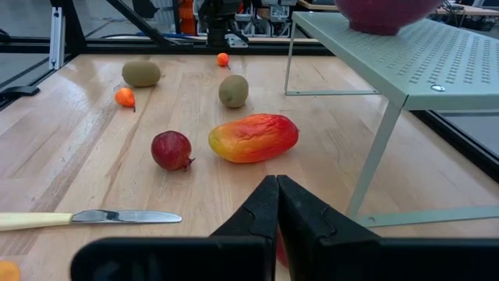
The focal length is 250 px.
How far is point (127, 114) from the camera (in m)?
0.43
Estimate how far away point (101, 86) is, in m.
0.51
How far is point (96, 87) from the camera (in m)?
0.51
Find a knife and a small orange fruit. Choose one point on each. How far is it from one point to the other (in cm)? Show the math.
Knife: at (14, 221), depth ≈ 24.4 cm
Small orange fruit: at (123, 97), depth ≈ 43.8 cm
Gap across the image ≈ 15.6 cm
Depth gap = 43.8 − 24.4 = 19.4 cm
Total distance = √(gap across the image² + depth gap²) = √(15.6² + 19.4²) = 24.9 cm
